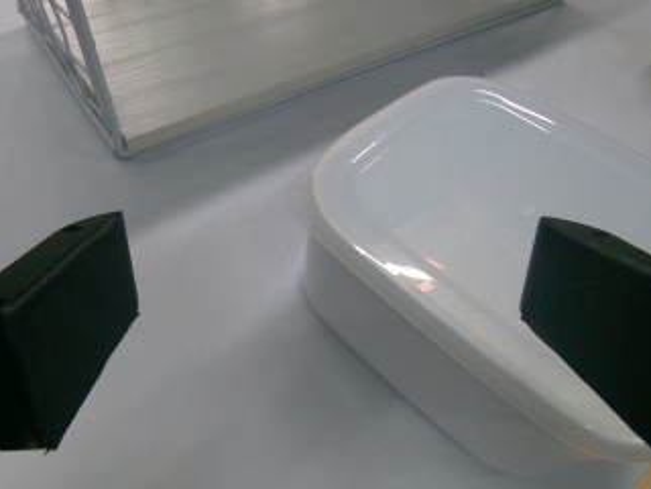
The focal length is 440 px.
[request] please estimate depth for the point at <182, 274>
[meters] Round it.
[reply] 0.19
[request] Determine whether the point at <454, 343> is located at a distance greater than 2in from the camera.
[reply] Yes
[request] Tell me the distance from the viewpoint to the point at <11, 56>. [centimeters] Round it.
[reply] 26
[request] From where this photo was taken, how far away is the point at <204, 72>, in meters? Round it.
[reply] 0.25
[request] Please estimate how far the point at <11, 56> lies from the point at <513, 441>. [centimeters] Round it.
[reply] 33
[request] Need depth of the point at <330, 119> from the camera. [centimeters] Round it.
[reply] 26
